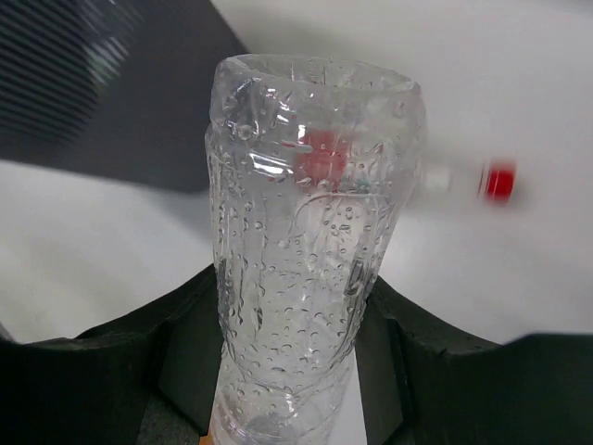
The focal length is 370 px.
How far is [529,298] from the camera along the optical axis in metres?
0.309

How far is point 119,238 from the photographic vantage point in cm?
48.7

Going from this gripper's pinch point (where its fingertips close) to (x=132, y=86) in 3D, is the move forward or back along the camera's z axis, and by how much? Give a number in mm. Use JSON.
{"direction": "forward", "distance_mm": 131}

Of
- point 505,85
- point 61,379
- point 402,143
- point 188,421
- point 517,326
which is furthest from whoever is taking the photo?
point 505,85

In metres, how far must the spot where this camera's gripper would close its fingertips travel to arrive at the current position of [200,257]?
0.311

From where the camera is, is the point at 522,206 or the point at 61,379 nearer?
the point at 61,379

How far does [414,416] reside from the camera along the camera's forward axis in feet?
0.202

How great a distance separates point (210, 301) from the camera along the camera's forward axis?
0.351ft

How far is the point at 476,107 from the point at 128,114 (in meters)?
0.310

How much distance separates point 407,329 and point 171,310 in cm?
5.6

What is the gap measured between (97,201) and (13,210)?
190 millimetres

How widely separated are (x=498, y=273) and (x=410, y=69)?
21.5cm

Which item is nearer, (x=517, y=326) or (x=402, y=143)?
(x=402, y=143)

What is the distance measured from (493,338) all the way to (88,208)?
52.9 centimetres

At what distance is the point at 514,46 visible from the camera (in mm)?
335

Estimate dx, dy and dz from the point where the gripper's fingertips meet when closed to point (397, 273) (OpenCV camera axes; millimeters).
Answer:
(96, 33, 202)

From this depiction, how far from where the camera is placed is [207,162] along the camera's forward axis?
408mm

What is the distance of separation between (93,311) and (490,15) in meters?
0.585

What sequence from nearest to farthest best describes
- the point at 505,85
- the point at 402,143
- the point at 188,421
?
1. the point at 188,421
2. the point at 402,143
3. the point at 505,85

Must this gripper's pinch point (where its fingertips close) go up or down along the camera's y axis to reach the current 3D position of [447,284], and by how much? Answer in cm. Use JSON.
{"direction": "down", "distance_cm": 4.0}

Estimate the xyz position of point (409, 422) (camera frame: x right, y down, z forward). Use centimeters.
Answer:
(1.9, 3.6, 6.4)

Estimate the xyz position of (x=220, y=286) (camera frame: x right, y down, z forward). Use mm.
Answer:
(-27, 21, 116)

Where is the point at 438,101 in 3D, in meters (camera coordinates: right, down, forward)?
(0.131, -0.116, 0.354)

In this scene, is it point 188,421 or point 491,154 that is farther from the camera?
point 491,154

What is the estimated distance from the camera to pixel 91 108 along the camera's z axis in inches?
10.41

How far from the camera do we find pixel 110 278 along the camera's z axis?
48.5 cm

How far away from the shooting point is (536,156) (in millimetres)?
319
